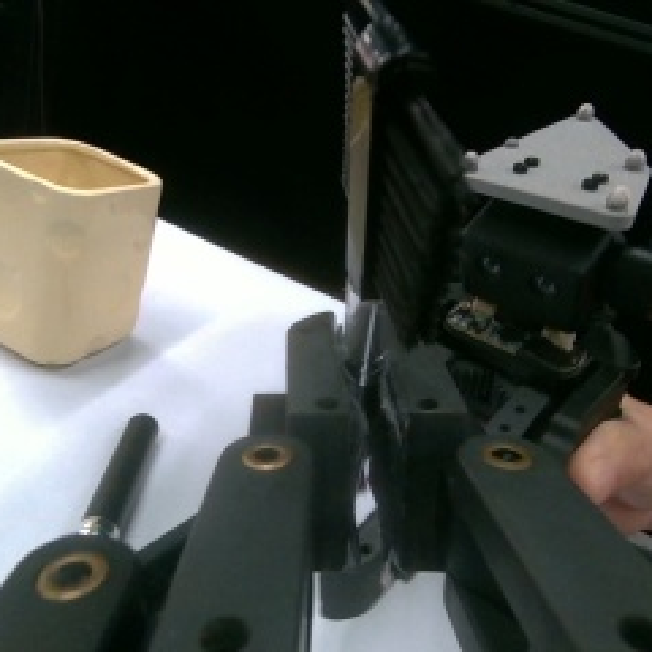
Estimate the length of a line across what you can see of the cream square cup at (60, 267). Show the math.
Actual span ≈ 13.7 cm
Edge pixels: (57, 363), (65, 140)
Span in the image = sqrt((65 - 57)^2 + (363 - 140)^2) = 223 px
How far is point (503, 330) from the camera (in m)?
0.21
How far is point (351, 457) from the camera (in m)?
0.08
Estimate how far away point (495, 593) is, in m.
0.07
